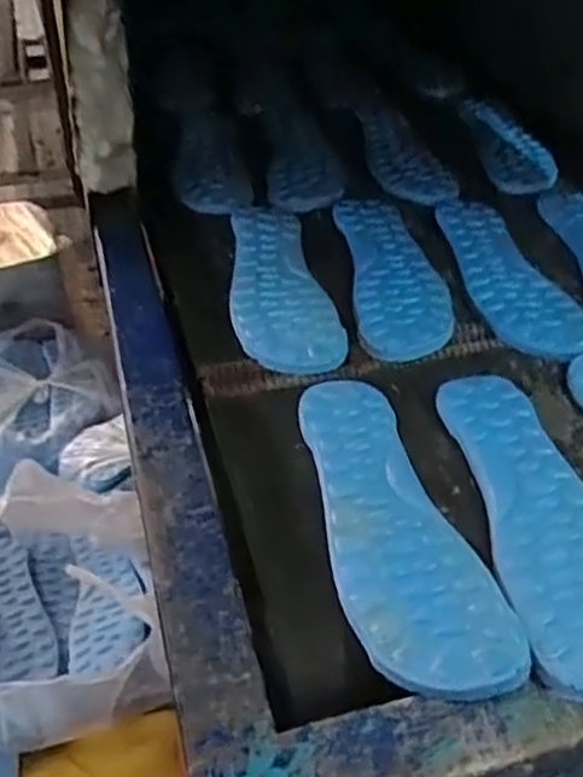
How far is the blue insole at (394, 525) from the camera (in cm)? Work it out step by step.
Endpoints: (305, 390), (491, 697)
Physical size ≈ 21.2 cm
Size in the image = √((491 - 305)² + (697 - 390)²) = 359 px
Focal length ≈ 800 px
Distance from the camera = focal length · physical size / size in the image = 800 · 21.2 / 359 = 47.2 cm
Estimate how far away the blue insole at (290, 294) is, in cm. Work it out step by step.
Endpoints: (238, 209), (310, 376)
Physical size ≈ 15.1 cm
Size in the image = √((310 - 238)² + (376 - 209)²) = 182 px
Distance from the camera = focal length · physical size / size in the image = 800 · 15.1 / 182 = 66.4 cm
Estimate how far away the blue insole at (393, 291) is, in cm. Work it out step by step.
Endpoints: (377, 200), (412, 361)
Physical size ≈ 14.4 cm
Size in the image = √((412 - 377)² + (361 - 200)²) = 165 px
Distance from the camera = focal length · physical size / size in the image = 800 · 14.4 / 165 = 69.8 cm
